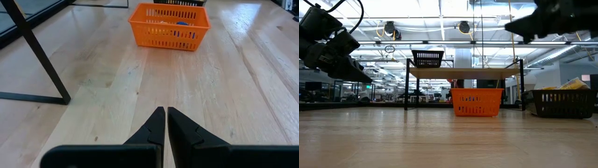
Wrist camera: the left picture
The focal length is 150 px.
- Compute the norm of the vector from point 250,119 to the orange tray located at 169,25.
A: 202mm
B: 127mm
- A
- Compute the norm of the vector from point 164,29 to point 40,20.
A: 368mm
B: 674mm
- A
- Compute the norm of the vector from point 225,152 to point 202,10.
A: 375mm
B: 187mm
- A
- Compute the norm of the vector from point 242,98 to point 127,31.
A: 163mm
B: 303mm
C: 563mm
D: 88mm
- B
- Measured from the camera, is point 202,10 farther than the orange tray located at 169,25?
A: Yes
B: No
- A
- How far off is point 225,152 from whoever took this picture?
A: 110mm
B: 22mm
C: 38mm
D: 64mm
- C
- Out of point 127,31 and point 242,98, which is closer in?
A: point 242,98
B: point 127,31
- A
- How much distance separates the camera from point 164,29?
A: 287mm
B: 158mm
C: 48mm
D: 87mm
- A
